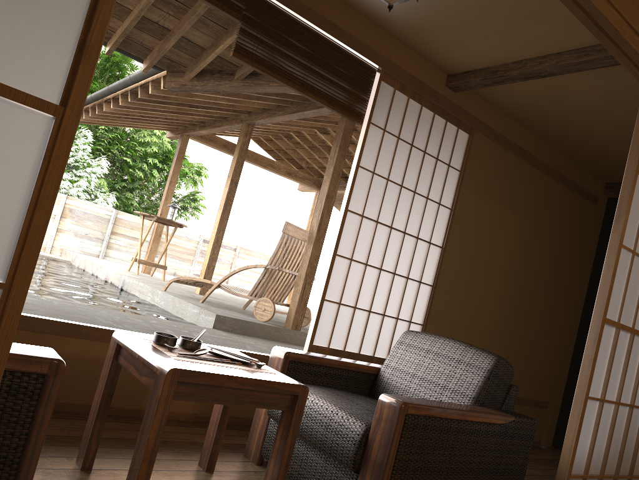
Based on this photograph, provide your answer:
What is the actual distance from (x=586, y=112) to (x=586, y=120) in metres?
0.16

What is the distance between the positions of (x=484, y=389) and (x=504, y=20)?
1.96 m

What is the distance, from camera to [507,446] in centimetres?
235

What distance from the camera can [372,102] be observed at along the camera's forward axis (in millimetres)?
3458

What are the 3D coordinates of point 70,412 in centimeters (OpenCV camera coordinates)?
(-115, 74, 255)

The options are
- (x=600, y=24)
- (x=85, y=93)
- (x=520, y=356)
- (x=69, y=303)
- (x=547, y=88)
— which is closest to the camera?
(x=85, y=93)

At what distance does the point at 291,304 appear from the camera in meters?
4.58

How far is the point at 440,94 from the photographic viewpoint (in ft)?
12.4

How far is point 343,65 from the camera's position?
337cm

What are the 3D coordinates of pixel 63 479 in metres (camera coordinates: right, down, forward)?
(-0.86, 0.77, 1.86)

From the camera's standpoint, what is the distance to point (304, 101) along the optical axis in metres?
5.10

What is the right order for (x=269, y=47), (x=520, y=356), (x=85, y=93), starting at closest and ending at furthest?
(x=85, y=93) < (x=269, y=47) < (x=520, y=356)

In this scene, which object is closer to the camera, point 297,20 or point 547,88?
point 297,20

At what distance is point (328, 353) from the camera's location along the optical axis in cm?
344

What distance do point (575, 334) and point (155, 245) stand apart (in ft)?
17.0

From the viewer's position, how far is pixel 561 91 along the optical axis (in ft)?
11.9

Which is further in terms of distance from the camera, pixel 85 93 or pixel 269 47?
pixel 269 47

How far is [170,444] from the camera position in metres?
2.48

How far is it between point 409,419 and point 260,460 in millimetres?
870

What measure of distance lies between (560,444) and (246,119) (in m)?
4.53

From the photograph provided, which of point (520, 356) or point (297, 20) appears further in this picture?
point (520, 356)

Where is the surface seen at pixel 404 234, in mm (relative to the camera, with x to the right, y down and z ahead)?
(573, -111, 3748)

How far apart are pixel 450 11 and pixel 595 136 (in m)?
1.84
